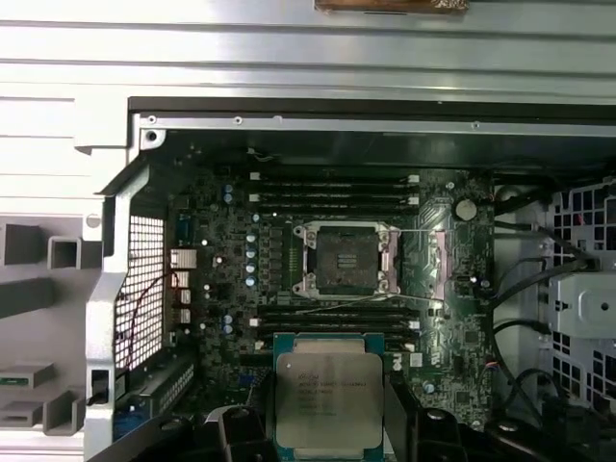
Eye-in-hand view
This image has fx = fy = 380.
What depth does the camera see the socket at (x=346, y=261) at?
Answer: 366 mm
point (x=82, y=387) vs point (x=563, y=164), which is further away
Answer: point (x=82, y=387)
Depth of point (x=380, y=293) from the viewer?
Answer: 364 mm
Tell me the distance from the viewpoint to point (x=579, y=416).
Answer: 293 mm
From where this photo was taken, how far away is point (x=435, y=281)?
Answer: 369 mm
i need the depth for point (x=421, y=93)
Answer: 390 mm
what depth is point (x=402, y=294) at
Answer: 369 mm
